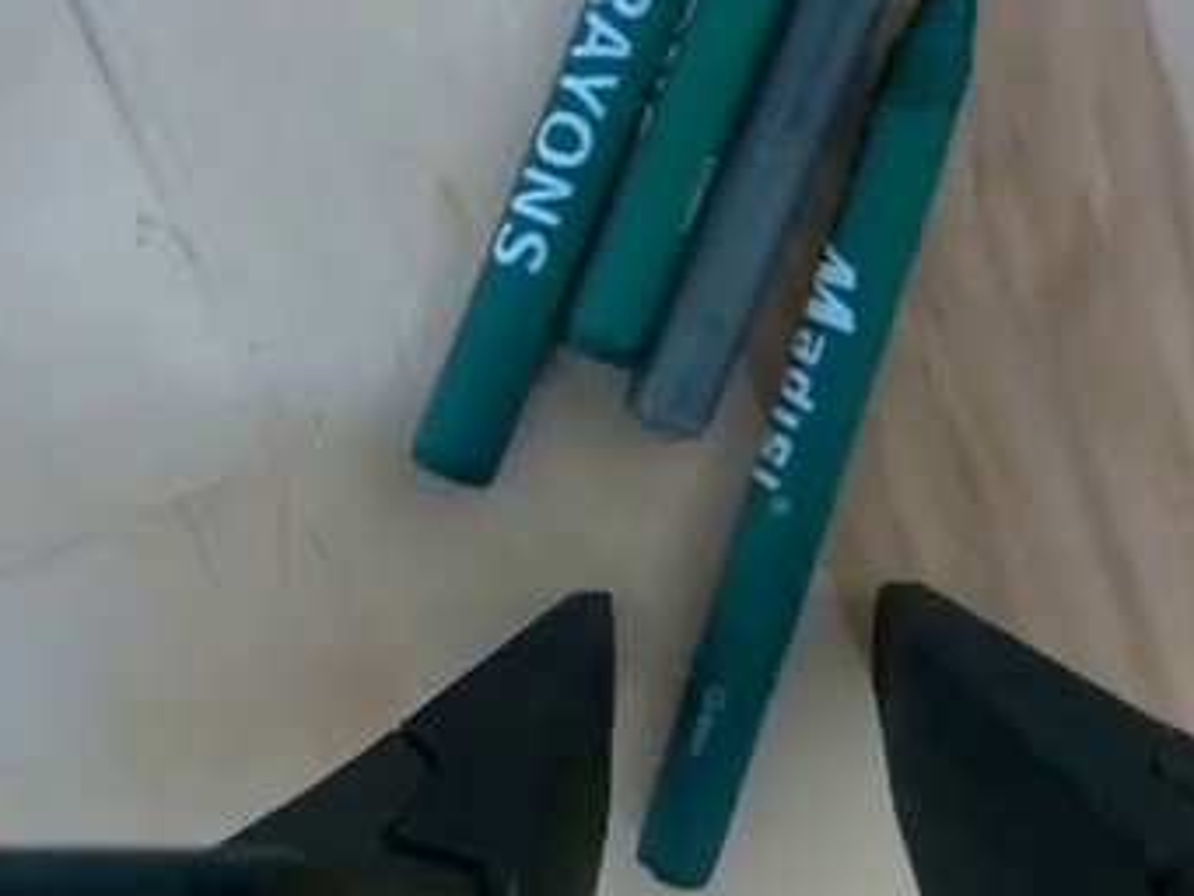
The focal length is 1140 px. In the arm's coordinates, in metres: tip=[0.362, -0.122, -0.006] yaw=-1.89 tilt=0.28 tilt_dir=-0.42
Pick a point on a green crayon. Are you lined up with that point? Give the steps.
Green crayon: pixel (800, 470)
Spot straight below the gripper: (752, 644)
Offset right in the image ≈ 0.003 m
Offset up in the image ≈ 0.017 m
Image right, in the arm's axes = (cos(yaw), sin(yaw)) = (cos(-1.89), sin(-1.89)) = (-0.314, -0.949)
Image up, in the arm's axes = (-sin(yaw), cos(yaw)) = (0.949, -0.314)
Move = offset right · image right + offset up · image up = 0.003 · (-0.314, -0.949) + 0.017 · (0.949, -0.314) = (0.015, -0.008) m
Goal = tip + move = (0.362, -0.122) + (0.015, -0.008) = (0.377, -0.130) m
Distance to move = √(0.015² + (-0.008)²) = 0.017 m
Lined up (within 0.02 m)? 0.017 < 0.02, so yes
